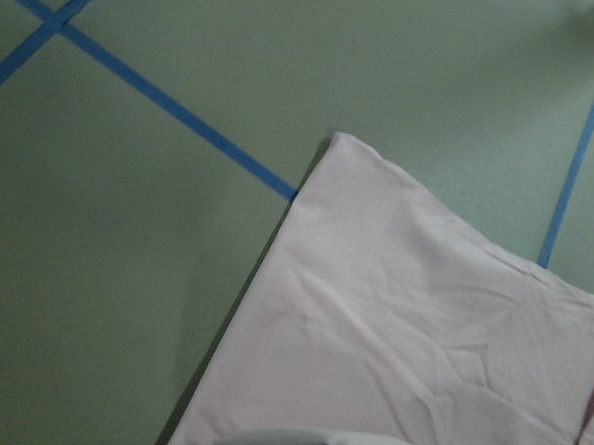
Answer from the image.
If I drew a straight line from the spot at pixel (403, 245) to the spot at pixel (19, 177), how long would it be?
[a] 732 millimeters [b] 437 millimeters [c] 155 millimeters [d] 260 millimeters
d
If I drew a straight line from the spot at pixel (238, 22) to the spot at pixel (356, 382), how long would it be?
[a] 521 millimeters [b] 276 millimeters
b
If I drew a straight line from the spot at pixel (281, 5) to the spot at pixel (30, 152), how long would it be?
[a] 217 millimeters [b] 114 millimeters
a
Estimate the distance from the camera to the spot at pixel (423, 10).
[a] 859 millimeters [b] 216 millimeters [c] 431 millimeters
c
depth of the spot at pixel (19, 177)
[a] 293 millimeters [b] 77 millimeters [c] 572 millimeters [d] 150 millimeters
a
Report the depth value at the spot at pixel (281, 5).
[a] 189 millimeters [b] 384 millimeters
b
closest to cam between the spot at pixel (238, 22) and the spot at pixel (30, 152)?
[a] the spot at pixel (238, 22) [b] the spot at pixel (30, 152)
b
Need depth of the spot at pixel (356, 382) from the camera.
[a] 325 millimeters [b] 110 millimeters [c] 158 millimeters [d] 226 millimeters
a
